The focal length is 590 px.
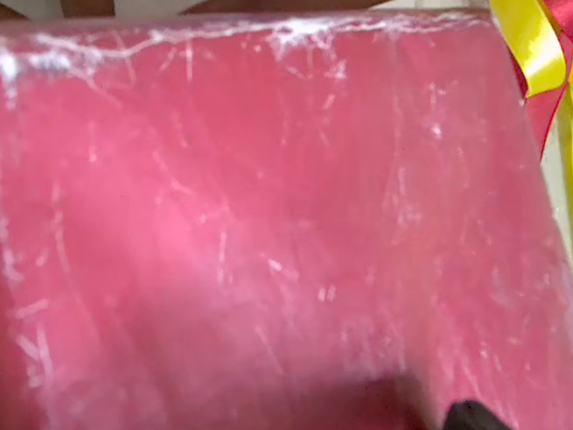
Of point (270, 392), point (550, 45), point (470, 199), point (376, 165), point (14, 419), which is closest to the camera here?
point (14, 419)

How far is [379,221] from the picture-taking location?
10.1 cm

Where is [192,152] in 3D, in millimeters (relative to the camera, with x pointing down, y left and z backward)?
(-7, 12, -73)

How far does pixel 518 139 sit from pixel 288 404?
8.6 cm

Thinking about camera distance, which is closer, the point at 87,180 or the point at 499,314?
the point at 87,180

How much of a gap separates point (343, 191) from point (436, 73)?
3.9cm

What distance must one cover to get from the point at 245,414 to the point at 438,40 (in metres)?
0.080

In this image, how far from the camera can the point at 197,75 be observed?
75mm

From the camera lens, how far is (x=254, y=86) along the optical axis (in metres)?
0.082

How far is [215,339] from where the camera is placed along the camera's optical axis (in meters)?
0.075

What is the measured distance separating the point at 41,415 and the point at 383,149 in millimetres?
68

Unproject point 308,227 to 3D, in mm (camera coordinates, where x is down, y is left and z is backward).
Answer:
(1, -2, -89)

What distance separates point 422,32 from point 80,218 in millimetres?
81

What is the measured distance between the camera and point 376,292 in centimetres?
9.9

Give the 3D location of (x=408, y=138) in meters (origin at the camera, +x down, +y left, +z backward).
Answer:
(-0.013, -0.020, -0.110)

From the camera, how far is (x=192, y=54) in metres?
0.074

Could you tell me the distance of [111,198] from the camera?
0.065 metres

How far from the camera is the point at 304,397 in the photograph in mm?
85

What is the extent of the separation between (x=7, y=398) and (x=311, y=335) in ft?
0.141

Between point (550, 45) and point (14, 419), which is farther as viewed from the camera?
point (550, 45)

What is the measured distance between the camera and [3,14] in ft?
0.425

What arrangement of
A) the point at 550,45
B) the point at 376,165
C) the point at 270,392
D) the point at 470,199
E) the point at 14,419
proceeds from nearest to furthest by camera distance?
the point at 14,419, the point at 270,392, the point at 376,165, the point at 470,199, the point at 550,45

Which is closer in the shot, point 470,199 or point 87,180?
point 87,180
